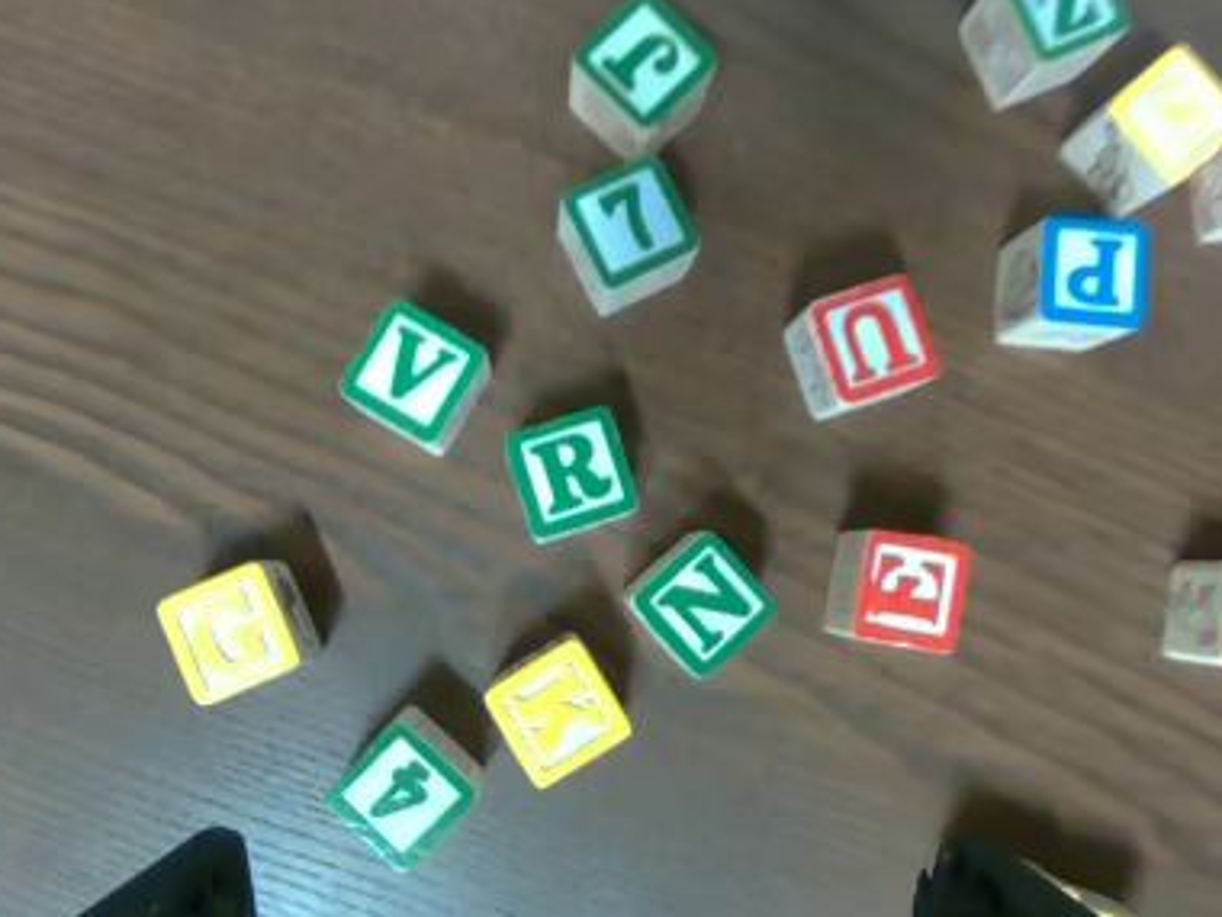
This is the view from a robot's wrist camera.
Operator: The yellow block at <1175, 107>: how wide in inches?
Robot: 1.2
Operator: How far is the yellow block at <1175, 107> away from the yellow cube at <239, 632> in inches?
Robot: 11.7
Operator: distance from camera to the yellow cube at <239, 632> in inches?
Robot: 10.9
